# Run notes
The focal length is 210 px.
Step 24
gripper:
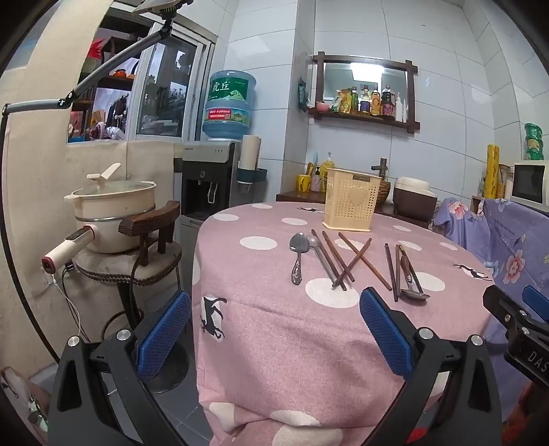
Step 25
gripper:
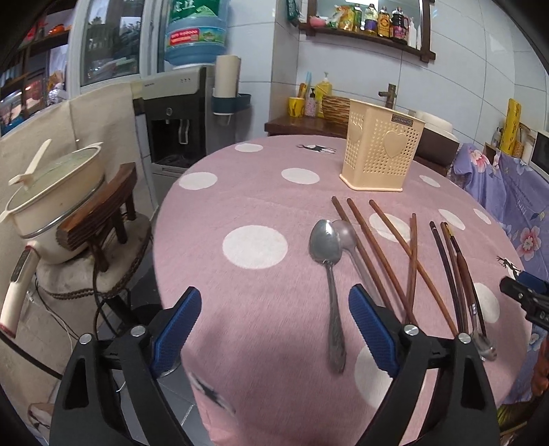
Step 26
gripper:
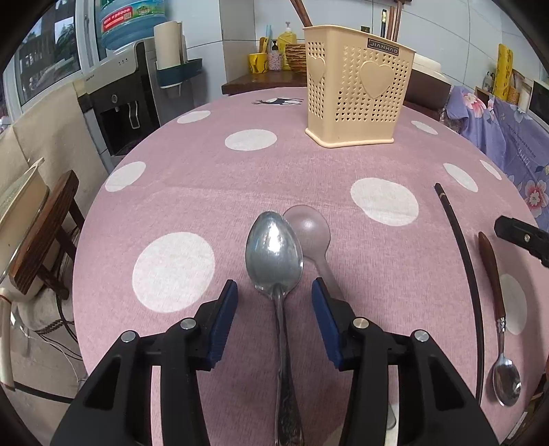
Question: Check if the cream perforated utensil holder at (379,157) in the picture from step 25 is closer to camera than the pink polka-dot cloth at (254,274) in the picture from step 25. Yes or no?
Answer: no

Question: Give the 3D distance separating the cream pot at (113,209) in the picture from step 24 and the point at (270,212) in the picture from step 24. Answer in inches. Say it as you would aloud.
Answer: eighteen inches

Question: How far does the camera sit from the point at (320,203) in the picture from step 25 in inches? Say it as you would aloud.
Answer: twelve inches

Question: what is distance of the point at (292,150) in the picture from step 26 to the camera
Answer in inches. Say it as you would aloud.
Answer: nine inches

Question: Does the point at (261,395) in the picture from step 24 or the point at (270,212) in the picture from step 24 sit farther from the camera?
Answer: the point at (270,212) in the picture from step 24

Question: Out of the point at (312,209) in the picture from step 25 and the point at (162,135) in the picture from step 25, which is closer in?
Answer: the point at (312,209) in the picture from step 25

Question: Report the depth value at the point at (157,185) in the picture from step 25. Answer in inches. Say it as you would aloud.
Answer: thirty-five inches

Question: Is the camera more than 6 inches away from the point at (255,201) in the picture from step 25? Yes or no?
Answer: yes

